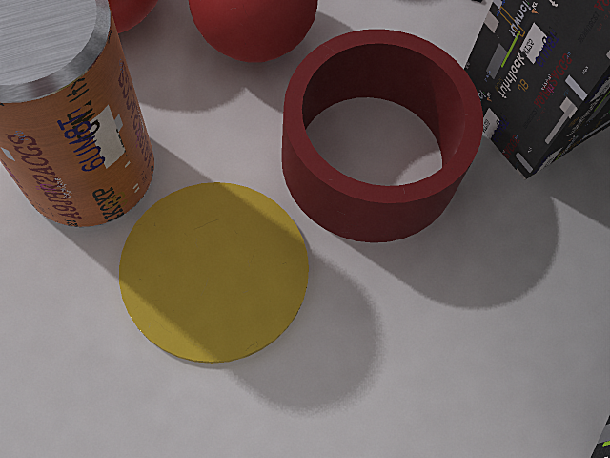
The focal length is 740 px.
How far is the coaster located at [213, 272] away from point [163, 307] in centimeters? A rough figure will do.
3 cm

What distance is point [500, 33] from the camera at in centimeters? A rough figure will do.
34 cm

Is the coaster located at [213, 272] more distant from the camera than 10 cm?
yep

